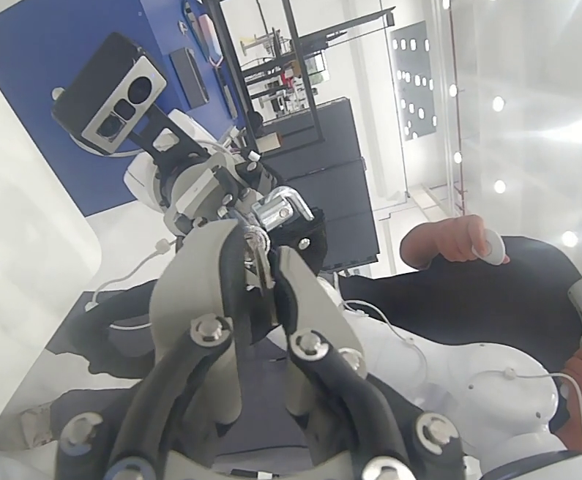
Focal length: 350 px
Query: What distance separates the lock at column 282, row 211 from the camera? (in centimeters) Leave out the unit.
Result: 19.4
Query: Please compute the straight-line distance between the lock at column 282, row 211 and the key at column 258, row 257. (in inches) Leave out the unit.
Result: 2.8
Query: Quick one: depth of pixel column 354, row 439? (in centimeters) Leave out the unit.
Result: 6.9
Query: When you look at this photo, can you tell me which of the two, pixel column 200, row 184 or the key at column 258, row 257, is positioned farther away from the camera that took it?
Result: pixel column 200, row 184
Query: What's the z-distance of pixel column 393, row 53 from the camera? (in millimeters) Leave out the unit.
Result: 6226
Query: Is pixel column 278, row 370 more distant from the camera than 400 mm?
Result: yes
